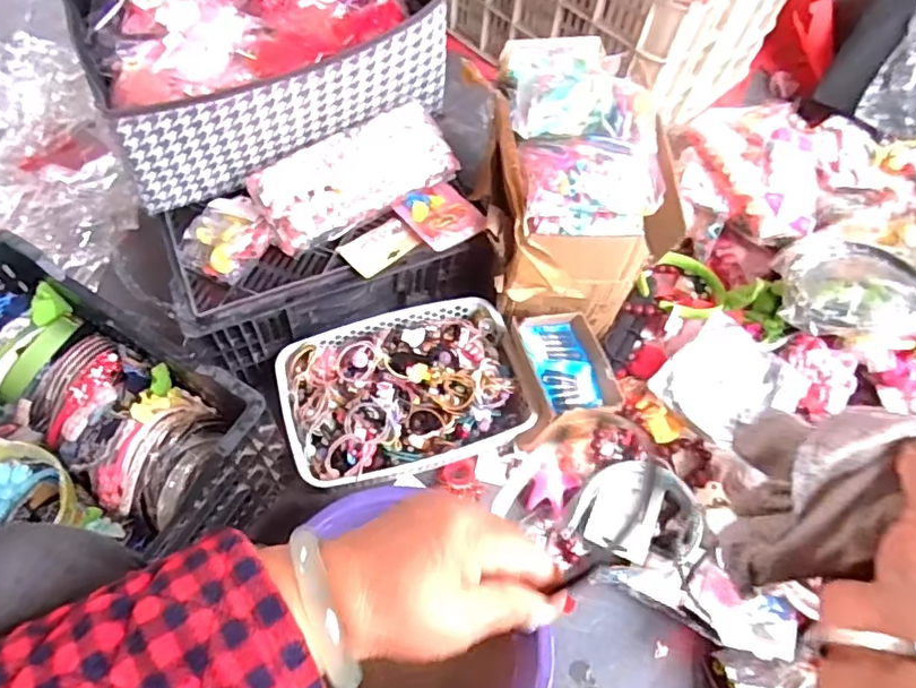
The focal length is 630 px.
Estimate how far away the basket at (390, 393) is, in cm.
79.1
